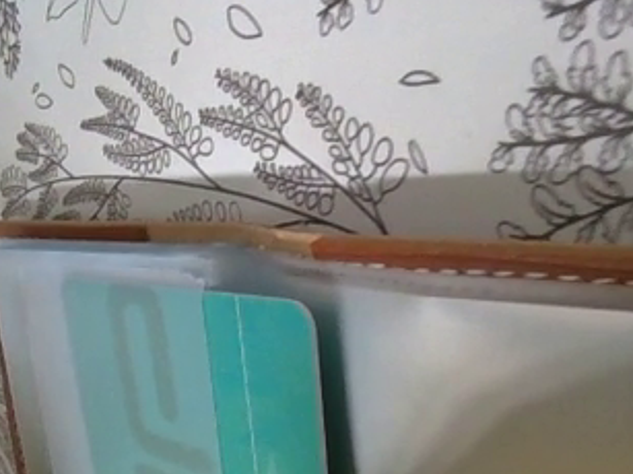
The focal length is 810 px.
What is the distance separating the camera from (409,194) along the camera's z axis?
89mm

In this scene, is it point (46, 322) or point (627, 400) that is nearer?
point (627, 400)

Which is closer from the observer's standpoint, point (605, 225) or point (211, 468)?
point (605, 225)

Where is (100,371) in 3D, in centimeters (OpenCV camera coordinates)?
(-3.2, 2.0, 11.8)

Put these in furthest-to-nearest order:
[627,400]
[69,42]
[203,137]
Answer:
1. [69,42]
2. [203,137]
3. [627,400]

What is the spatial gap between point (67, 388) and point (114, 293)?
0.026 metres

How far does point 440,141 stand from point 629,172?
0.068ft

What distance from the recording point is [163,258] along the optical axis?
10.3 cm

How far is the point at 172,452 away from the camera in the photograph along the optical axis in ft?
0.348

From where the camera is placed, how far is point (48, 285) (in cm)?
12.6

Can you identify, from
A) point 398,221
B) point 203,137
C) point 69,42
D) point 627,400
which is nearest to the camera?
point 627,400

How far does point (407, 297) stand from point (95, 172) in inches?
3.03

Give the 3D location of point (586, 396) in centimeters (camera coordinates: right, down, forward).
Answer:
(2.2, 1.3, 6.6)

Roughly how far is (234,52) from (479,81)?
3.8 cm

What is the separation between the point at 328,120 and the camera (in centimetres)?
9.7

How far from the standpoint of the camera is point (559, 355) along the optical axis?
6.7 centimetres

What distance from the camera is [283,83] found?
10.2 cm

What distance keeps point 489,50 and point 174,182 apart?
5.7 centimetres

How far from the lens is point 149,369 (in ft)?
0.351

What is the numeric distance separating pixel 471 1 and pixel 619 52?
0.054 ft

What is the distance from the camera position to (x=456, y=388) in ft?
0.247

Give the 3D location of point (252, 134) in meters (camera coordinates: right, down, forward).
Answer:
(-0.008, -0.013, 0.107)

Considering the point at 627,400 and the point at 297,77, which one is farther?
the point at 297,77
